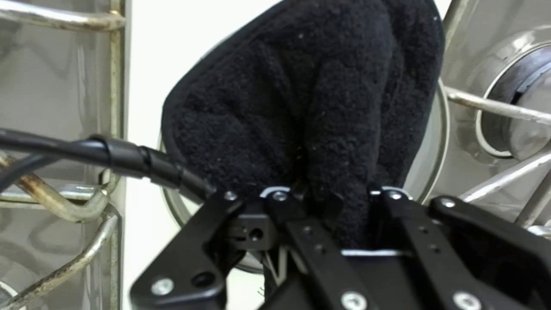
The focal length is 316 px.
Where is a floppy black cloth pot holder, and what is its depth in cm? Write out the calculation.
Pixel: (296, 103)
Edge pixels: (222, 42), (422, 141)
Size in pixels = √((422 - 222)² + (141 - 42)²) = 223 px
True size ≈ 10.5 cm
Distance = focal length · true size / size in pixels = 316 · 10.5 / 223 = 14.9 cm
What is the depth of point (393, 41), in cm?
13.8
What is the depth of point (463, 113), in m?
0.234
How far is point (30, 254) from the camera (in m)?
0.225
